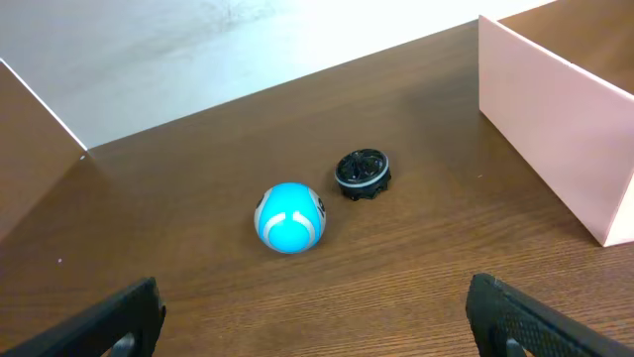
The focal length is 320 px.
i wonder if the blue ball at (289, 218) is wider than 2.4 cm Yep
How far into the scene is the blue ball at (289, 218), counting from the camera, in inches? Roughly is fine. Approx. 10 in
